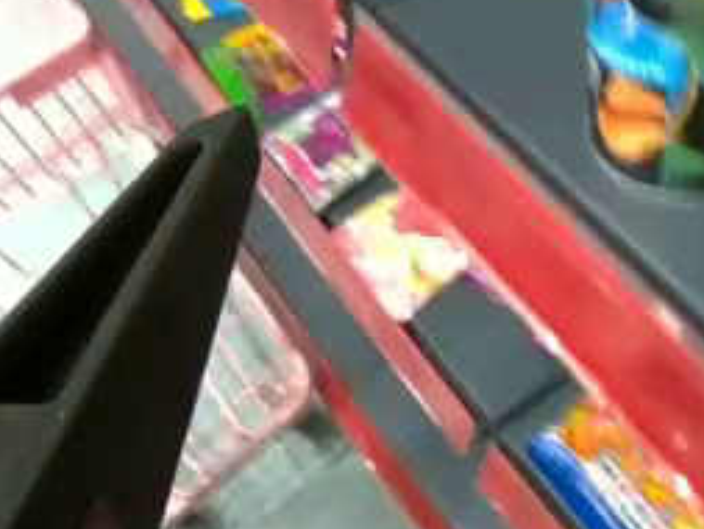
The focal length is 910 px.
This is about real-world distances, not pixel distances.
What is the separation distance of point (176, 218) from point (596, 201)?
18.5 centimetres

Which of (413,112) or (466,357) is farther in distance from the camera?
(466,357)

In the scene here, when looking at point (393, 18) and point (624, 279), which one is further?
point (393, 18)

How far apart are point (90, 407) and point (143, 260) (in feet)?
0.06

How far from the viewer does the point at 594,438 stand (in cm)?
62.5

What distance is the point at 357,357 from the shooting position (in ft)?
3.88

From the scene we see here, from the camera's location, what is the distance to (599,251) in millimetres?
257

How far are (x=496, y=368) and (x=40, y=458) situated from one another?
25.26 inches

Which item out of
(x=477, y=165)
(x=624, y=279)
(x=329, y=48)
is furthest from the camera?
(x=329, y=48)

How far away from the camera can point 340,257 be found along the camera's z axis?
2.640 feet

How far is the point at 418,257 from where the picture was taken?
2.510 ft

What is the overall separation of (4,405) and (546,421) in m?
0.61

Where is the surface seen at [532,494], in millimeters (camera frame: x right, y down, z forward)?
(127, 160, 642)

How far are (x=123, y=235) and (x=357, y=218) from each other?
2.302ft

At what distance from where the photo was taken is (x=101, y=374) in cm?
8.9

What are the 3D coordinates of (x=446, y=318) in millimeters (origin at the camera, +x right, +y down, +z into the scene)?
(77, 44, 737)

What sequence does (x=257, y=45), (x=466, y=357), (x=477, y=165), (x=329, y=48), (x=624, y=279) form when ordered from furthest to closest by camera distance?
1. (x=257, y=45)
2. (x=466, y=357)
3. (x=329, y=48)
4. (x=477, y=165)
5. (x=624, y=279)

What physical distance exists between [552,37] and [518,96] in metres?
0.03

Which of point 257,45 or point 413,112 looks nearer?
point 413,112

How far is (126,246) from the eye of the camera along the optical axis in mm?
104

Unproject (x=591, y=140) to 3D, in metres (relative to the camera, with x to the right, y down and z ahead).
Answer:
(0.074, -0.038, 0.276)

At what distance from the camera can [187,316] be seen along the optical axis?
0.351ft

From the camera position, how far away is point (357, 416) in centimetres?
115.9
